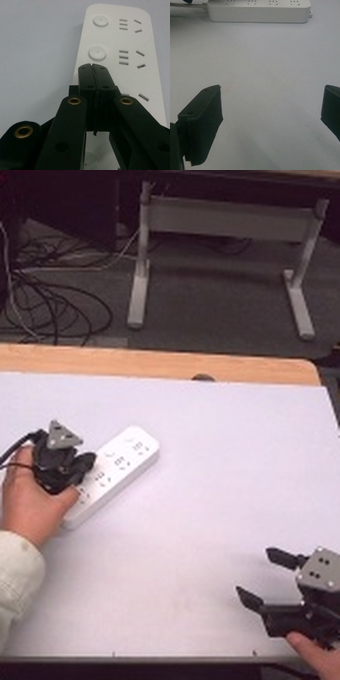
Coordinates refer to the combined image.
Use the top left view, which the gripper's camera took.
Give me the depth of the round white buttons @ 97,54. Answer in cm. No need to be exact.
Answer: 13
